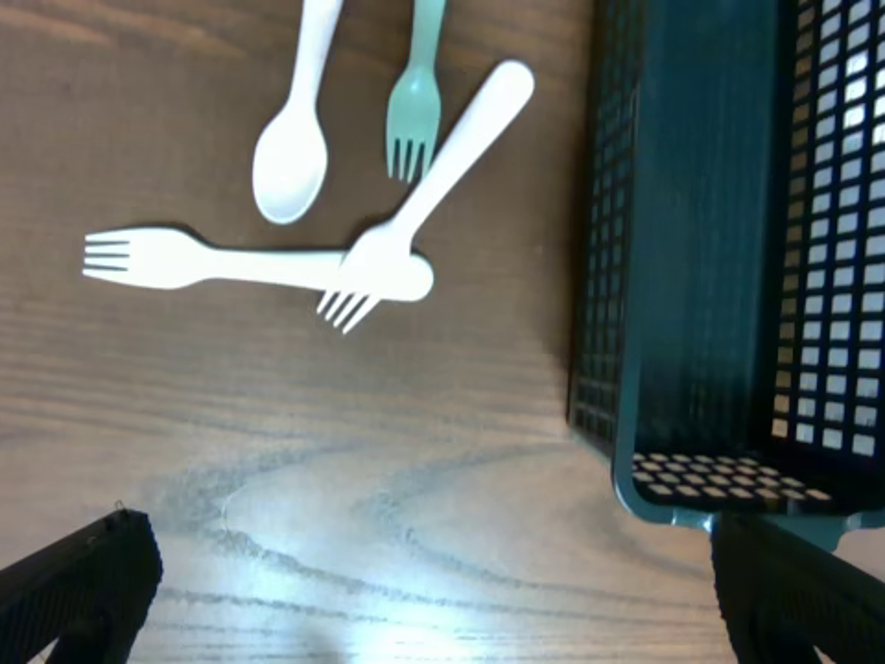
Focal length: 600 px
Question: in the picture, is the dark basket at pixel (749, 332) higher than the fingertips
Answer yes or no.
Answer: Yes.

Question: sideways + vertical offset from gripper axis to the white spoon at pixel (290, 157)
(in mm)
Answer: To line the gripper up with the white spoon at pixel (290, 157) in its own frame, it should move 64 millimeters to the left and 23 millimeters up.

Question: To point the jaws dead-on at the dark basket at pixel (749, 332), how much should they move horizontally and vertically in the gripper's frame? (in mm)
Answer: Move the gripper 172 millimeters to the right and 68 millimeters down.

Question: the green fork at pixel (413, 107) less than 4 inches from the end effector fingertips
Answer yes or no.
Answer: no

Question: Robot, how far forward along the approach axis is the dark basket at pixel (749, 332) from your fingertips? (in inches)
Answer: The dark basket at pixel (749, 332): 8.5 inches.

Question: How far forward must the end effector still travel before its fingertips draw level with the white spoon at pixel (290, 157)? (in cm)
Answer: 21.3 centimeters along the approach axis.

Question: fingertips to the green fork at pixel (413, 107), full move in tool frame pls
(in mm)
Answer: The hand-frame displacement from the fingertips to the green fork at pixel (413, 107) is 7 millimeters to the left, 43 millimeters up and 236 millimeters forward.

